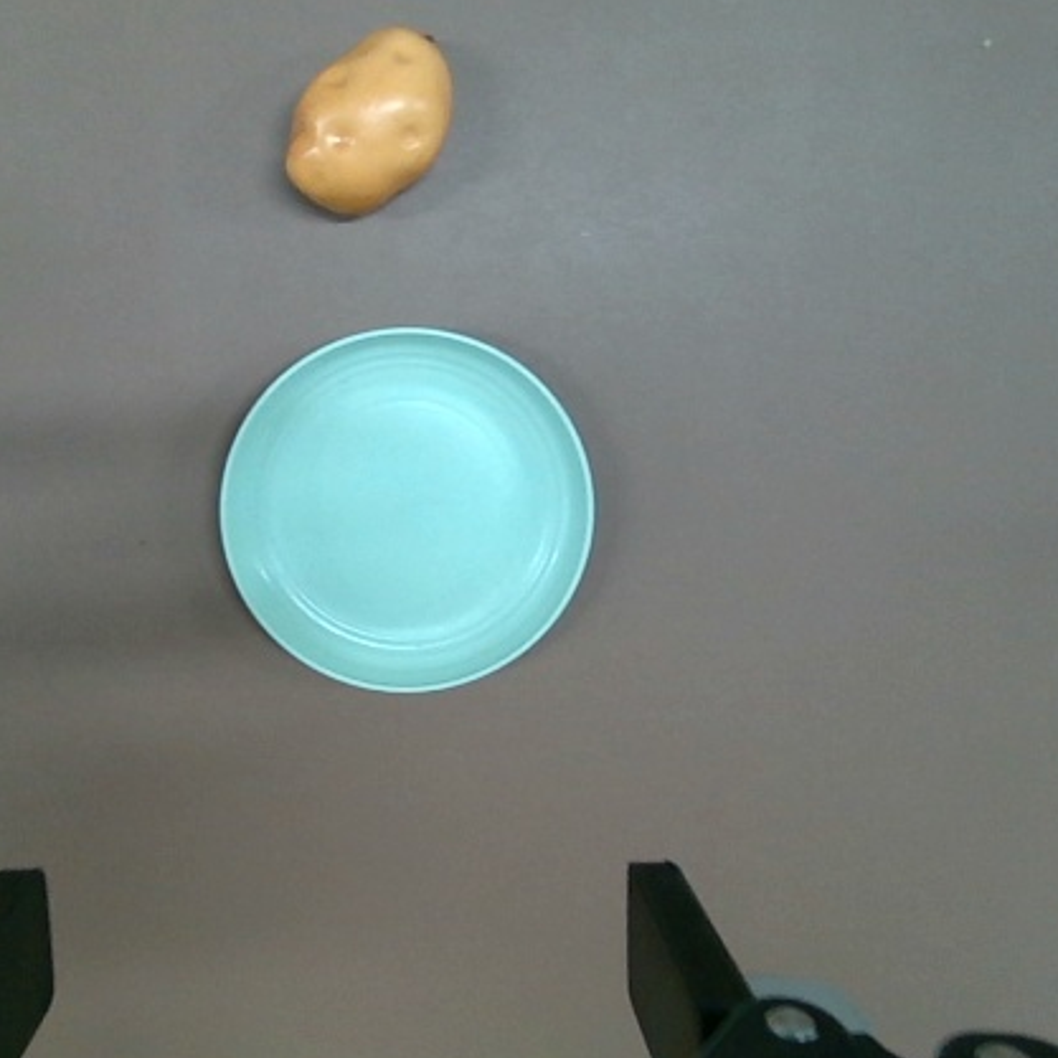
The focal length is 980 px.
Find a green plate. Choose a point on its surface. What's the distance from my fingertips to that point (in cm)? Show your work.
Where the fingertips would meet: pixel (348, 855), depth ≈ 15.5 cm
Green plate: pixel (407, 506), depth ≈ 52.5 cm
Forward = object depth - fingertip depth = 52.5 - 15.5 = 37.0 cm
Right of the fingertips ≈ 0.8 cm
Down from the fingertips ≈ -6.0 cm
Distance = √(forward² + right² + down²) = √(37.0² + 0.8² + (-6.0)²) = 37.5 cm
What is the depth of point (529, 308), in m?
0.513
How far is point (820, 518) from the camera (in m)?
0.540
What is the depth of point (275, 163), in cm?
49.5
